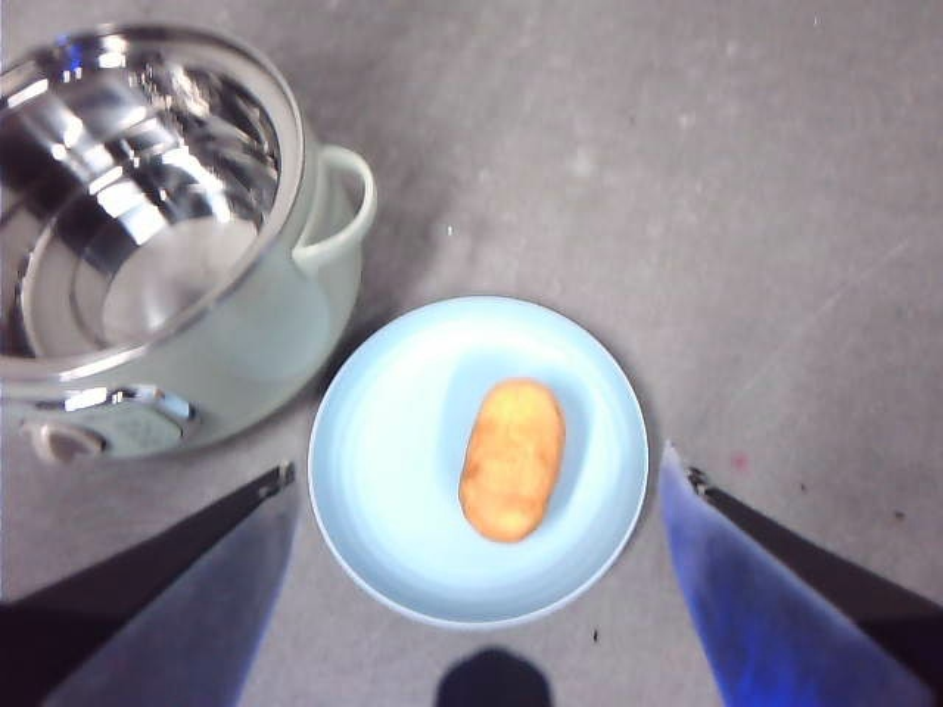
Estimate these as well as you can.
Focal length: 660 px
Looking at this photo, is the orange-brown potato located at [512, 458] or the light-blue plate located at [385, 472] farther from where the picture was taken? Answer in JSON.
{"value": "light-blue plate"}

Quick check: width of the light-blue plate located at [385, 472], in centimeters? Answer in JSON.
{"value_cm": 19.9}

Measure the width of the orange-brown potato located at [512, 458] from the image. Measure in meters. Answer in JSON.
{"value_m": 0.050}

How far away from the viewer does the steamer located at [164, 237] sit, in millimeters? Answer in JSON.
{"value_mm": 470}

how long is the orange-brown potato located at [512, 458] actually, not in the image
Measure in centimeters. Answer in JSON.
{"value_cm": 8.8}

